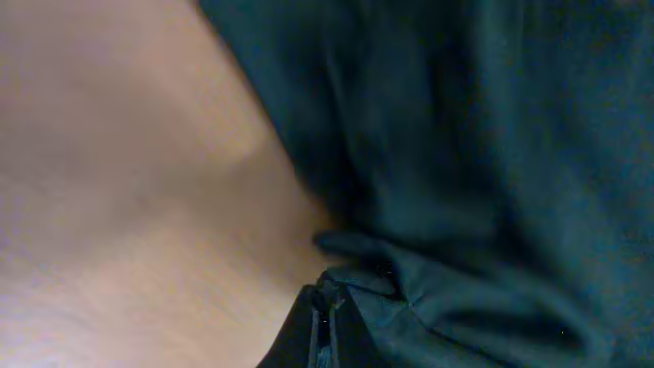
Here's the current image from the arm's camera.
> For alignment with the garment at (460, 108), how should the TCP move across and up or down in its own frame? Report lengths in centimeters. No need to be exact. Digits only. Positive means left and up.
[-6, 4]
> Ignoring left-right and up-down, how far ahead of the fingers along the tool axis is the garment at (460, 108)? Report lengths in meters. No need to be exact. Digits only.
0.08
